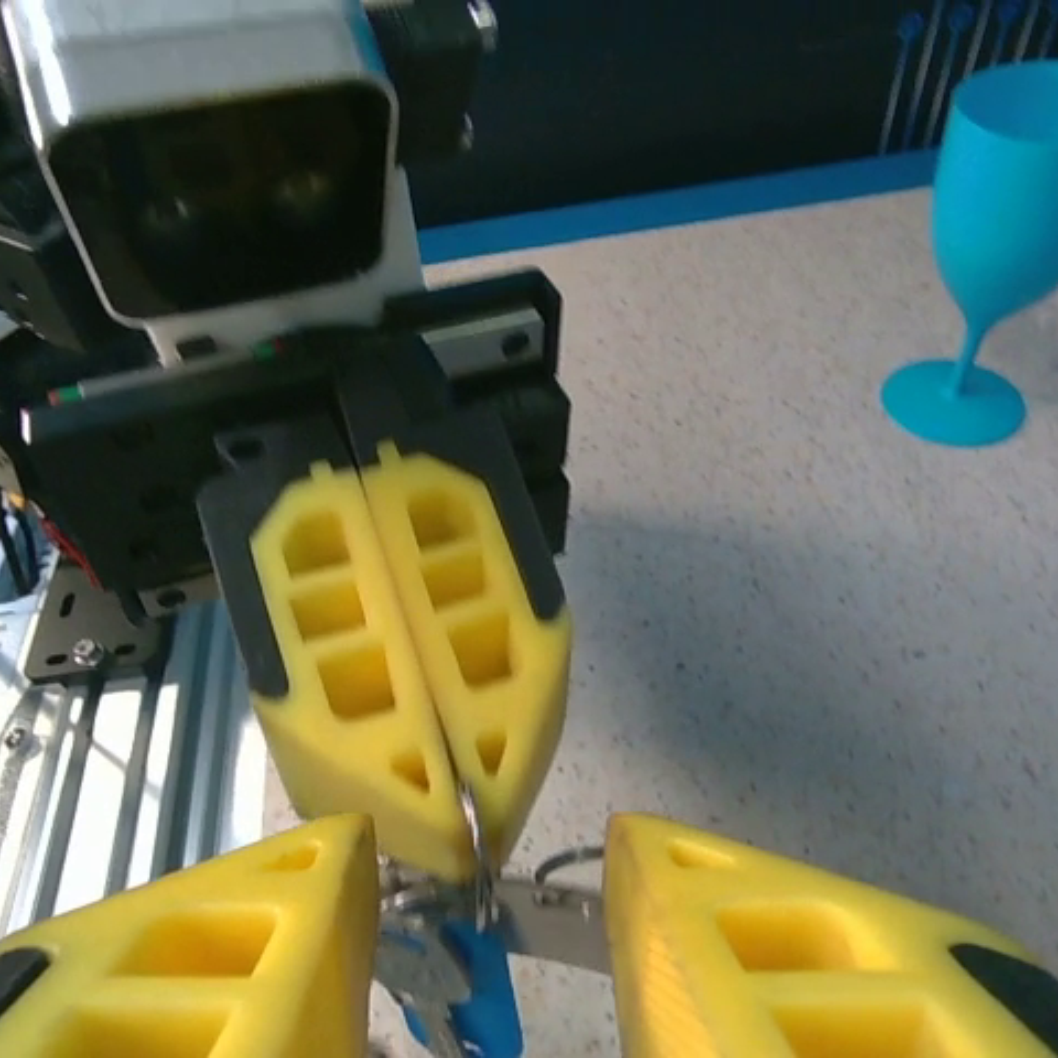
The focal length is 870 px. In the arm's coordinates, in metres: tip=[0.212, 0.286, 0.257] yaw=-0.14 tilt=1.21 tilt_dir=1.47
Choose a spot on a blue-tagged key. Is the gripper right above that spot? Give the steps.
Blue-tagged key: at (470, 997)
Where the gripper would land: (519, 990)
Error right in the image ~ -0.008 m
Error up in the image ~ 0.000 m
Image right, in the arm's axes = (cos(yaw), sin(yaw)) = (cos(-0.14), sin(-0.14)) = (0.990, -0.140)
Image up, in the arm's axes = (-sin(yaw), cos(yaw)) = (0.140, 0.990)
Move = error right * image right + error up * image up = -0.008 * (0.990, -0.140) + 0.000 * (0.140, 0.990) = (-0.008, 0.001) m
Goal = tip + move = (0.212, 0.286) + (-0.008, 0.001) = (0.204, 0.287) m
Length of the move = sqrt((-0.008)**2 + 0.001**2) = 0.008 m
Lined up (within 0.02 m)? 0.008 < 0.02, so yes
